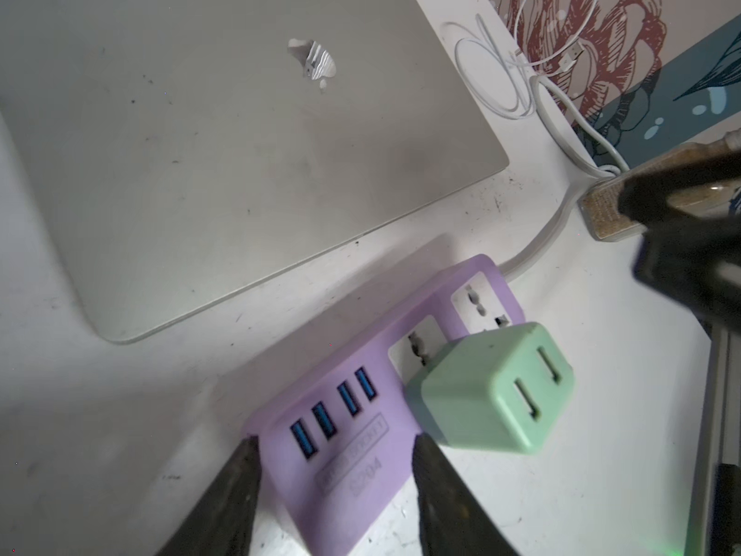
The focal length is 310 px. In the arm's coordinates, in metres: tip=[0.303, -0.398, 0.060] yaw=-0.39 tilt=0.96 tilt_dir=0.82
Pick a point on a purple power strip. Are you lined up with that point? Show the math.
Purple power strip: pixel (353, 458)
Where the gripper would land, going straight down: (313, 444)
Offset right in the picture ~ 0.016 m
Offset up in the picture ~ -0.005 m
Picture right, in the arm's axes = (cos(yaw), sin(yaw)) = (cos(-0.39), sin(-0.39)) = (0.925, -0.380)
Picture up, in the arm's axes = (-sin(yaw), cos(yaw)) = (0.380, 0.925)
Move = offset right * picture right + offset up * picture up = 0.016 * (0.925, -0.380) + (-0.005) * (0.380, 0.925) = (0.013, -0.011) m
New position = tip + move = (0.303, -0.398) + (0.013, -0.011) = (0.316, -0.409) m
Length of the move = sqrt(0.013**2 + (-0.011)**2) = 0.017 m
Lined up (within 0.02 m)? 0.017 < 0.02, so yes
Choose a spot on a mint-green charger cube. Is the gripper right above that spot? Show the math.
Mint-green charger cube: pixel (492, 400)
Where the gripper would land, going straight down: (313, 444)
Offset right in the picture ~ 0.040 m
Offset up in the picture ~ 0.012 m
Picture right, in the arm's axes = (cos(yaw), sin(yaw)) = (cos(-0.39), sin(-0.39)) = (0.925, -0.380)
Picture up, in the arm's axes = (-sin(yaw), cos(yaw)) = (0.380, 0.925)
Move = offset right * picture right + offset up * picture up = 0.040 * (0.925, -0.380) + 0.012 * (0.380, 0.925) = (0.042, -0.004) m
New position = tip + move = (0.303, -0.398) + (0.042, -0.004) = (0.345, -0.402) m
Length of the move = sqrt(0.042**2 + (-0.004)**2) = 0.042 m
Lined up (within 0.02 m)? 0.042 >= 0.02, so no
